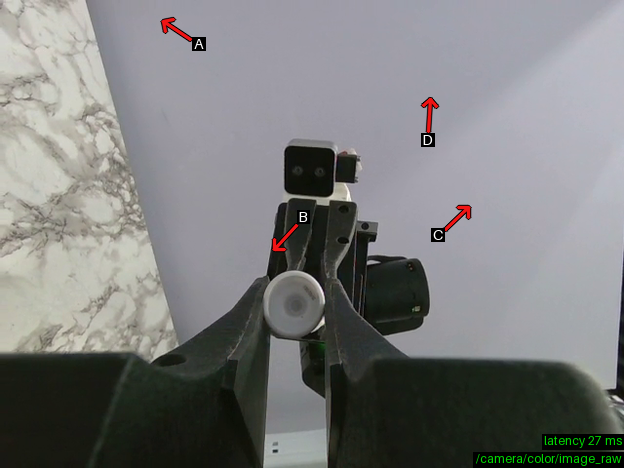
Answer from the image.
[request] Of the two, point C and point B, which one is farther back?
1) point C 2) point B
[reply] 1) point C
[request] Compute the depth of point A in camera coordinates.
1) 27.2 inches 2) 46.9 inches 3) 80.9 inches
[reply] 1) 27.2 inches
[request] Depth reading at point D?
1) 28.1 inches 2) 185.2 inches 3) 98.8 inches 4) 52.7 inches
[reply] 1) 28.1 inches
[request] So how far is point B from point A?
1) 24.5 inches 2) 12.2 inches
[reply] 1) 24.5 inches
